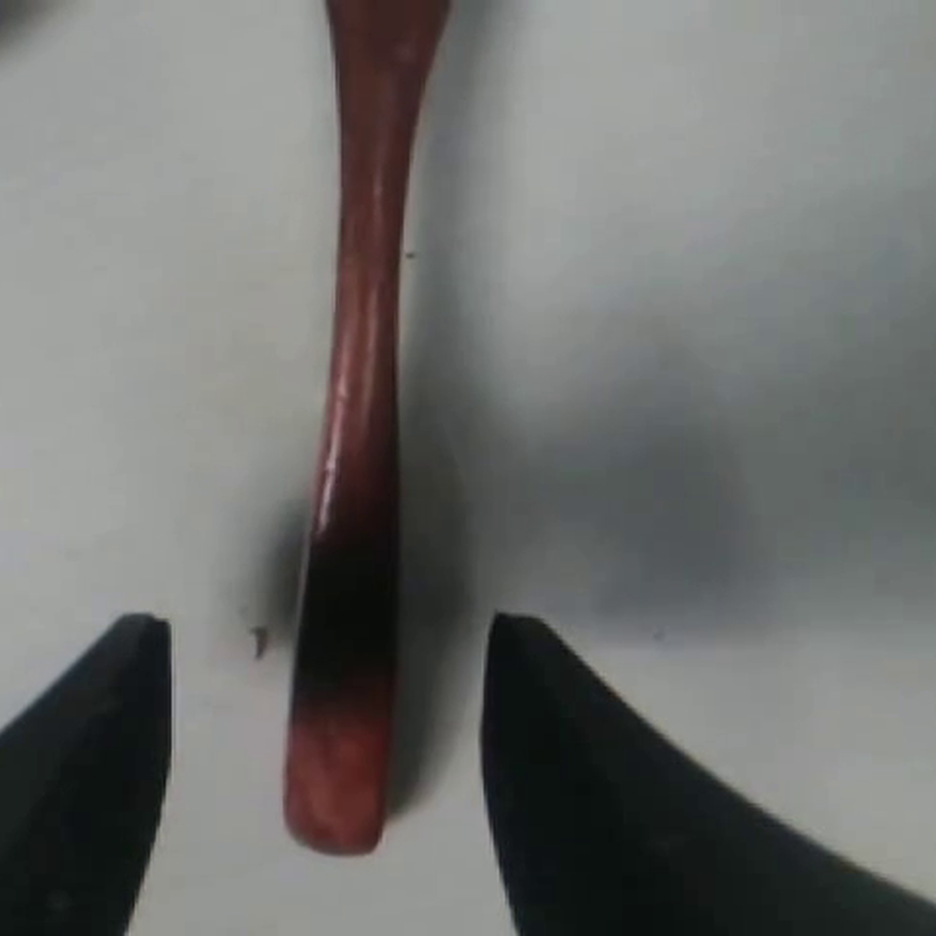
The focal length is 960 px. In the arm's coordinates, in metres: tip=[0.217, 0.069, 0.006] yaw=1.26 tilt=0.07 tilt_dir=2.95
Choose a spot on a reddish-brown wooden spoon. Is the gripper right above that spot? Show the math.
Reddish-brown wooden spoon: pixel (387, 39)
Spot straight below the gripper: (334, 624)
Gap right in the image ≈ 0.005 m
Gap up in the image ≈ 0.077 m
Image right, in the arm's axes = (cos(yaw), sin(yaw)) = (cos(1.26), sin(1.26)) = (0.306, 0.952)
Image up, in the arm's axes = (-sin(yaw), cos(yaw)) = (-0.952, 0.306)
Move = gap right × image right + gap up × image up = 0.005 × (0.306, 0.952) + 0.077 × (-0.952, 0.306) = (-0.072, 0.028) m
Target = tip + move = (0.217, 0.069) + (-0.072, 0.028) = (0.145, 0.097) m
Length of the move = √((-0.072)² + 0.028²) = 0.077 m
Lined up (within 0.02 m)? 0.077 ≥ 0.02, so no
